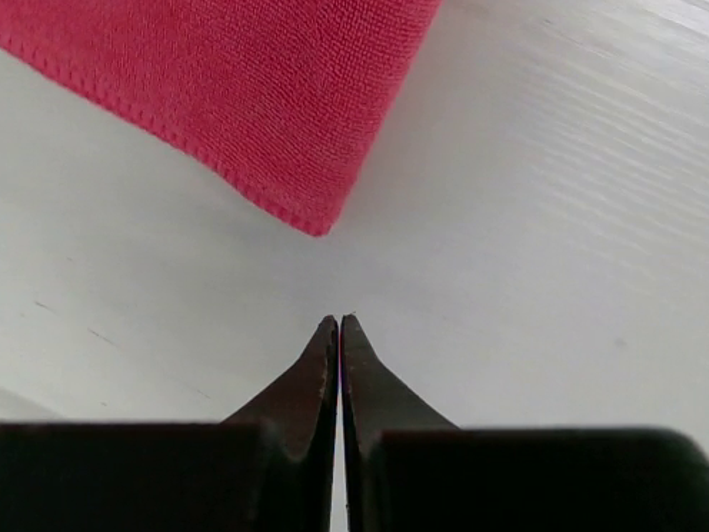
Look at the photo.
Question: distance camera the spot at pixel (430, 92)
Options: 7.1 centimetres | 13.1 centimetres | 24.2 centimetres | 44.9 centimetres
Answer: 13.1 centimetres

Question: What's the distance from my viewpoint to the spot at pixel (119, 135)?
Options: 15.7 centimetres | 8.8 centimetres
Answer: 15.7 centimetres

Question: Of the spot at pixel (149, 156) and the spot at pixel (312, 365), which has the smaller depth?
Options: the spot at pixel (149, 156) | the spot at pixel (312, 365)
Answer: the spot at pixel (312, 365)

Question: In three-dimensional space, how far apart are the spot at pixel (119, 135) and the spot at pixel (149, 156)?
Options: 1.1 centimetres | 2.1 centimetres
Answer: 1.1 centimetres

Question: How far off is the spot at pixel (246, 222) from whoever took this picture?
Options: 23.4 centimetres | 16.5 centimetres
Answer: 16.5 centimetres

